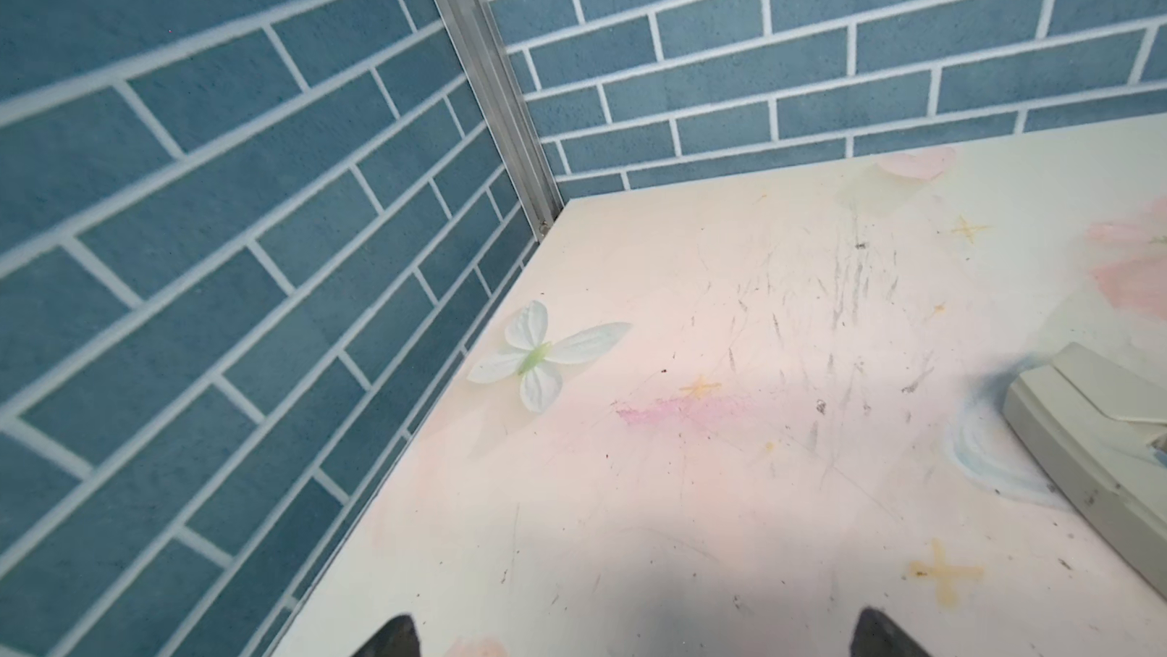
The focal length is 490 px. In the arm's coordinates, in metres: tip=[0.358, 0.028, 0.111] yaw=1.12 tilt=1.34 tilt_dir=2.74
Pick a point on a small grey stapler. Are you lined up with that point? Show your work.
Small grey stapler: at (1087, 414)
Going straight down, the gripper lands: below the image
Error right in the image ~ 0.158 m
Error up in the image ~ 0.082 m
Image right, in the arm's axes = (cos(yaw), sin(yaw)) = (cos(1.12), sin(1.12)) = (0.436, 0.900)
Image up, in the arm's axes = (-sin(yaw), cos(yaw)) = (-0.900, 0.436)
Move = error right * image right + error up * image up = 0.158 * (0.436, 0.900) + 0.082 * (-0.900, 0.436) = (-0.005, 0.178) m
New position = tip + move = (0.358, 0.028) + (-0.005, 0.178) = (0.353, 0.206) m
Length of the move = sqrt((-0.005)**2 + 0.178**2) = 0.178 m
Lined up (within 0.02 m)? 0.178 >= 0.02, so no
